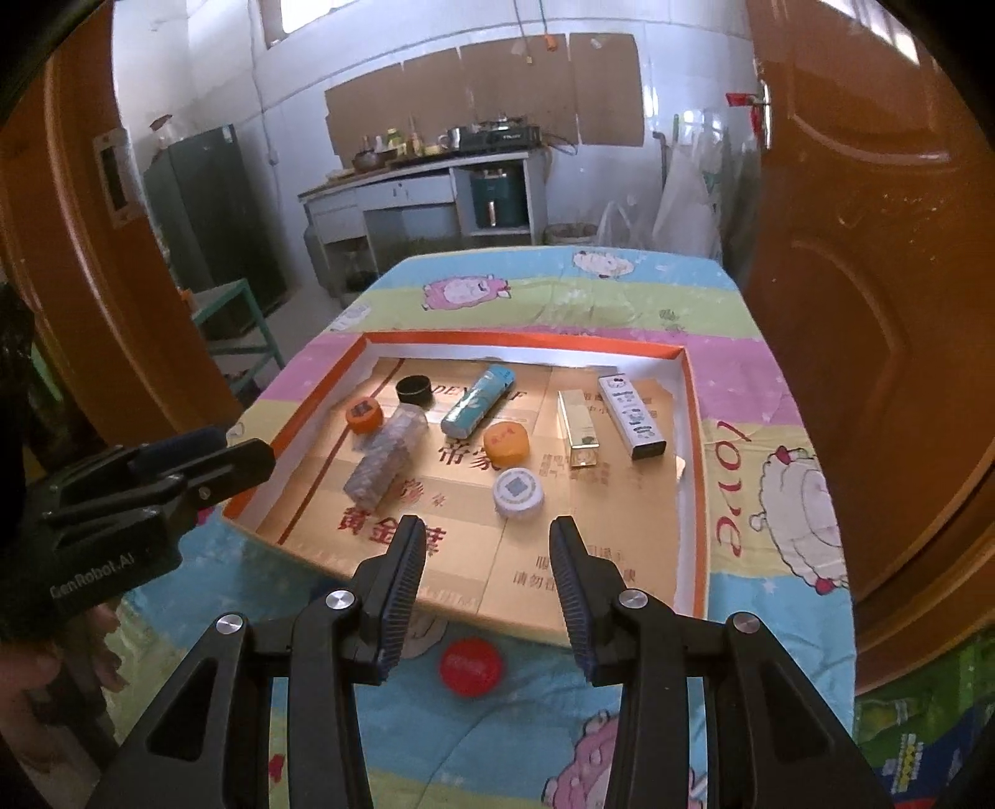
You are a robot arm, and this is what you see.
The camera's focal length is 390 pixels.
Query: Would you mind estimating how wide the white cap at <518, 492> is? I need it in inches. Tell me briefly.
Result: Width-wise, the white cap at <518, 492> comes in at 1.2 in.
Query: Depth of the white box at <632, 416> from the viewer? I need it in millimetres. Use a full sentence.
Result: Looking through the camera, the white box at <632, 416> is about 254 mm away.
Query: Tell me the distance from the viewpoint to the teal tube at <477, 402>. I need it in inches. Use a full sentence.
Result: The teal tube at <477, 402> appears at a camera distance of 11.2 in.
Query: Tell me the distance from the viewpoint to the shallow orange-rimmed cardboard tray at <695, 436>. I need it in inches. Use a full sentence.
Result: The range from the camera to the shallow orange-rimmed cardboard tray at <695, 436> is 8.5 in.
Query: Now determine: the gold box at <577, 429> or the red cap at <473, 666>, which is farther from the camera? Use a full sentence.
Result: When the gold box at <577, 429> and the red cap at <473, 666> are compared by camera distance, the farther is the gold box.
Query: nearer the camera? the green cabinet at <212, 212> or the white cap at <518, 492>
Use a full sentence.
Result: Between the white cap at <518, 492> and the green cabinet at <212, 212>, the nearer to the camera turns out to be the white cap.
